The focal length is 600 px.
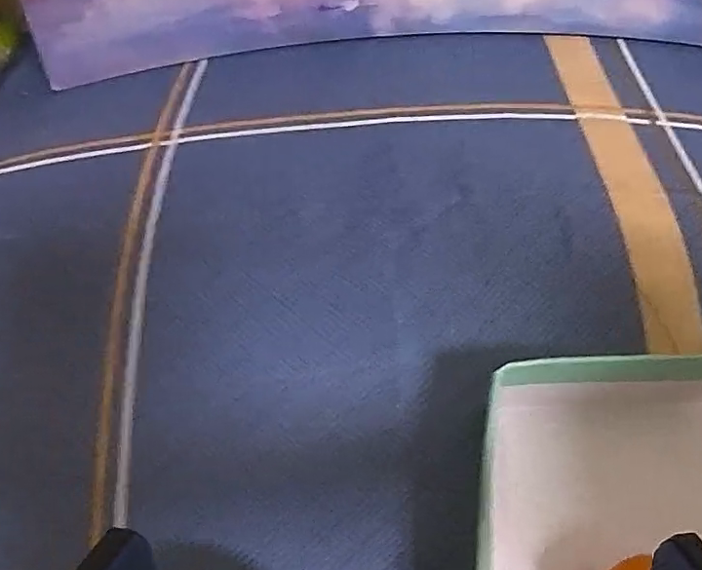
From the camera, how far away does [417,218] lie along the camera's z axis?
23.2cm

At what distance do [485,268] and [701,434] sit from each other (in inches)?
3.89

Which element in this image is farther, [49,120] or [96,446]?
[49,120]

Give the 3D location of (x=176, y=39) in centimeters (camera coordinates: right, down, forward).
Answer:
(-9.7, -13.7, 30.2)

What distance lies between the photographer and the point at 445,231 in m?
0.227

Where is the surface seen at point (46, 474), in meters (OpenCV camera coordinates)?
(-0.114, 0.066, 0.193)

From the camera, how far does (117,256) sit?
0.239 meters

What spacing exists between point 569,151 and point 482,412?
0.411 feet

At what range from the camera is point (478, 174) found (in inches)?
9.48

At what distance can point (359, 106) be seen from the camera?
27.2 cm

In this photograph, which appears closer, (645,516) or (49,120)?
(645,516)

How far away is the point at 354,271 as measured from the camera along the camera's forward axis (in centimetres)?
22.2

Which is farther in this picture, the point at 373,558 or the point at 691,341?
the point at 691,341

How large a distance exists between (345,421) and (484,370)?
0.050 m

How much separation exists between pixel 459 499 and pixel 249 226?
0.133 metres

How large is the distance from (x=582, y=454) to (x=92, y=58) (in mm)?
319

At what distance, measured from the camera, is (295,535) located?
0.574 feet

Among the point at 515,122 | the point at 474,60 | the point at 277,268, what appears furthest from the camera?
the point at 474,60

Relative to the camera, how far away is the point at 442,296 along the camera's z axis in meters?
0.212

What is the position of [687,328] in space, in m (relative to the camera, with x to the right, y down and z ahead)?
(0.122, 0.013, 0.193)

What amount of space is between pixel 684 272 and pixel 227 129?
20.9cm

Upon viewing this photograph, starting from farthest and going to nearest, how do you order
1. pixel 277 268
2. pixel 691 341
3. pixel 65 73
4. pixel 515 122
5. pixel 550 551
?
1. pixel 65 73
2. pixel 515 122
3. pixel 277 268
4. pixel 691 341
5. pixel 550 551

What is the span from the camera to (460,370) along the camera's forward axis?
7.77 inches
